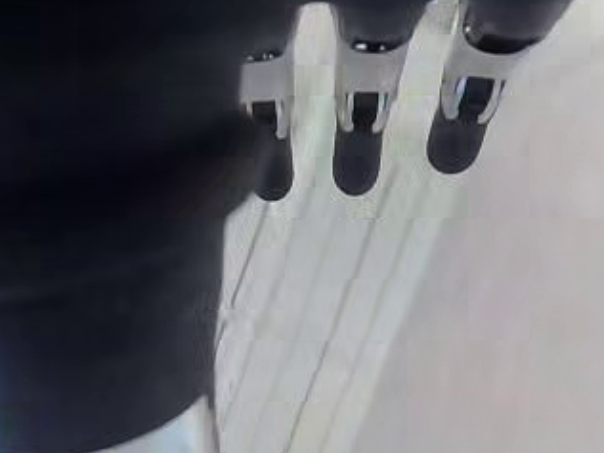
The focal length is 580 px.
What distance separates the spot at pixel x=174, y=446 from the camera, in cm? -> 6.8 centimeters
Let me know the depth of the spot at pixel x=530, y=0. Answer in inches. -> 3.3 inches
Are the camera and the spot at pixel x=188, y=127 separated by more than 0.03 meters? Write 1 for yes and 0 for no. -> 1
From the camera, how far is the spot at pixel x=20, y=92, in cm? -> 4.6 centimeters
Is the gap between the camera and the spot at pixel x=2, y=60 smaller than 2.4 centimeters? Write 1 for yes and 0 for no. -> 0
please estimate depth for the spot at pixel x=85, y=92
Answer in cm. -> 4.7 centimeters
